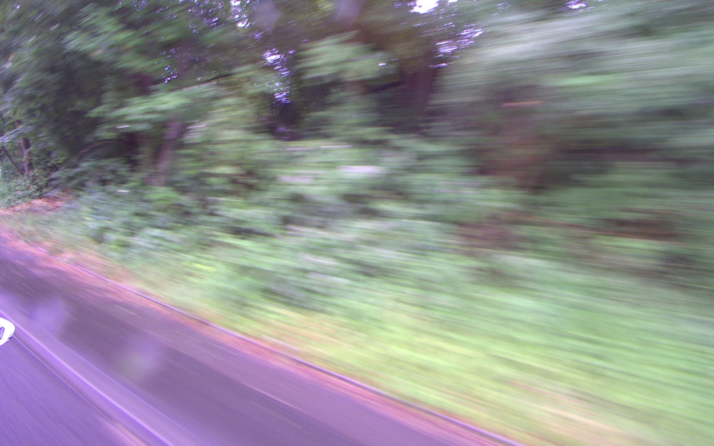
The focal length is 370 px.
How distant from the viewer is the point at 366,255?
4442mm

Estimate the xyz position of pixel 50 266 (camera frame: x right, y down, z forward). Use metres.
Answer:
(-5.54, 0.57, 6.59)

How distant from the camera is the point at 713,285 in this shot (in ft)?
12.0

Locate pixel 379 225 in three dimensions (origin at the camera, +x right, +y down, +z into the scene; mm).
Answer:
(307, -108, 5326)

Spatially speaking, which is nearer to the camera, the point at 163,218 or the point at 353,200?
the point at 353,200

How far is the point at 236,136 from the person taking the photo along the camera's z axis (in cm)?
575

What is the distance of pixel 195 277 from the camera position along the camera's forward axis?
5874mm

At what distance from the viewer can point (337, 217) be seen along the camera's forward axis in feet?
16.0

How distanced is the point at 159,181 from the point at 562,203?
24.1ft

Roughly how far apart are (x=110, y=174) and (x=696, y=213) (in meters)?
10.7

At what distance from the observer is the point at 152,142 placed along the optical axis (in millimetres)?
8030

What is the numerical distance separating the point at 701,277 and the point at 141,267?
732cm

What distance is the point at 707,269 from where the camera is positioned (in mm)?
4547

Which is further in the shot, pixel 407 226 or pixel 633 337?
pixel 407 226

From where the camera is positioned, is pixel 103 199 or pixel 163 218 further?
pixel 103 199

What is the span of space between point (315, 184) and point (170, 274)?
2574mm

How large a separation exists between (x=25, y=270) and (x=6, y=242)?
157 inches

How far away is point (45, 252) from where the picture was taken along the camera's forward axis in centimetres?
762

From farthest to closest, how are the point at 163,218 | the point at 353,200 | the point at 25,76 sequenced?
the point at 25,76 > the point at 163,218 > the point at 353,200

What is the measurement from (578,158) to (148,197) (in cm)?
801

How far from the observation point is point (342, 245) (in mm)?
4444

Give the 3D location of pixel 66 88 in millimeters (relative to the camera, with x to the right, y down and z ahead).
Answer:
(-7221, -3439, 9069)

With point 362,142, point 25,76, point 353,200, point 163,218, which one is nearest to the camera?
point 353,200
